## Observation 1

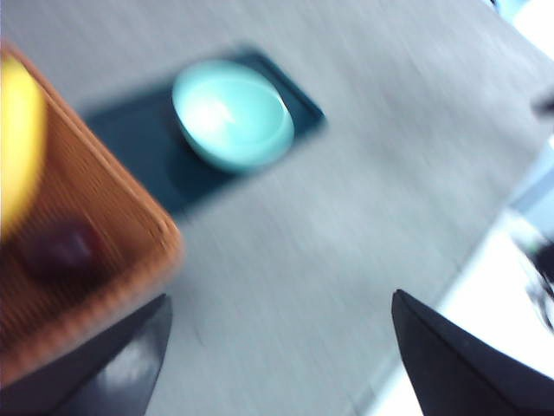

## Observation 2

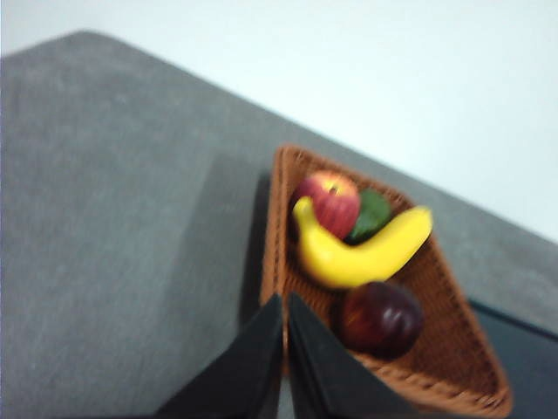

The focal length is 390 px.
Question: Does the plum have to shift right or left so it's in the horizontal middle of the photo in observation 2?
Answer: left

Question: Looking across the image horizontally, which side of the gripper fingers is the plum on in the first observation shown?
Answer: left

